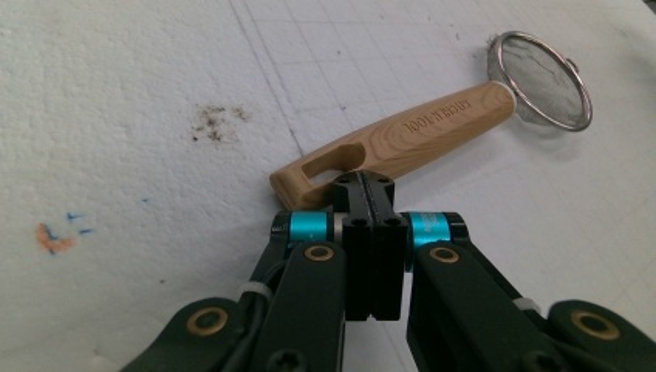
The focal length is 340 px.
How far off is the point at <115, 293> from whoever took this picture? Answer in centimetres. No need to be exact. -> 8 centimeters.
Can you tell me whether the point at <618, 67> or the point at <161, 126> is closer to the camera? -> The point at <161, 126>.
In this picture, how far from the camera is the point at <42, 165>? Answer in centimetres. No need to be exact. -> 9 centimeters.
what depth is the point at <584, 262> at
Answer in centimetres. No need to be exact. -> 15 centimeters.
